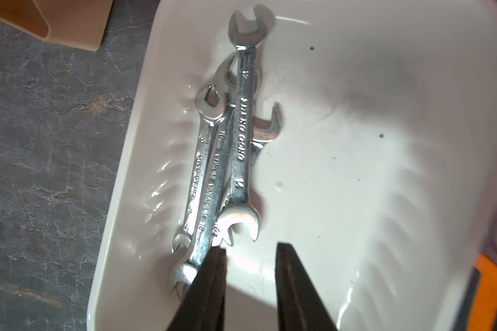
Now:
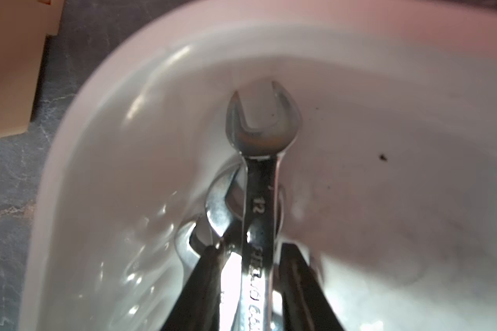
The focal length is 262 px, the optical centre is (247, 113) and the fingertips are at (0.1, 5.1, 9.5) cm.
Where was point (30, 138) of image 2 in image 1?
[97, 57]
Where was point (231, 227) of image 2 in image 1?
[229, 90]
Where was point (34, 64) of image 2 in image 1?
[107, 6]
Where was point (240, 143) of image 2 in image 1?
[237, 40]
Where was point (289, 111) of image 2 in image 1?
[262, 23]
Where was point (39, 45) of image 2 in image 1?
out of view
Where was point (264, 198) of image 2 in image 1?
[249, 70]
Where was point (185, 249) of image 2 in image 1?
[202, 106]
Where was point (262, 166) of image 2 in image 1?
[247, 52]
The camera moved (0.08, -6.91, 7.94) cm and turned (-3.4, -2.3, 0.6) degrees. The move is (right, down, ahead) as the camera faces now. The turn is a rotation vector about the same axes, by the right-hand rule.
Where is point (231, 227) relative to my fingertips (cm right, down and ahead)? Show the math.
In image 1: (229, 90)
Lens distortion: small
Without the rotation = (229, 90) rotated by (3.4, 2.3, -0.6) degrees = (239, 74)
Parallax in y = 74 - 227 = -153 px
Pixels from centre = 74 - 113 = -39 px
Depth = (focal length · move down - pixels from centre · move ahead) / parallax = (262 · (-6.91) - (-39) · 7.94) / (-153) = (-1810.42 - (-309.66)) / (-153) = -1500.76 / (-153) = 9.8 cm
Right of the camera ≈ -0.6 cm
Down from the camera ≈ 4.0 cm
From the fingertips = (right, down, depth) - fingertips = (-0.6, 4.0, 9.8) - (0.1, 5.1, 9.5) = (-0.7, -1.1, 0.3) cm
Between the fingers? maybe
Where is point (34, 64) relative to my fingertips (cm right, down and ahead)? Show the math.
In image 1: (107, 6)
Lens distortion: small
Without the rotation = (107, 6) rotated by (3.4, 2.3, -0.6) degrees = (116, -9)
Parallax in x = 116 - 34 = 82 px
Pixels from centre = 116 - 247 = -131 px
Depth = (focal length · move right - pixels from centre · move ahead) / parallax = (262 · 0.08 - (-131) · 7.94) / 82 = (20.96 - (-1040.14)) / 82 = 1061.1 / 82 = 12.9 cm
Right of the camera ≈ -10.5 cm
Down from the camera ≈ -2.2 cm
From the fingertips = (right, down, depth) - fingertips = (-10.5, -2.2, 12.9) - (0.1, 5.1, 9.5) = (-10.6, -7.3, 3.4) cm
Between the fingers? no
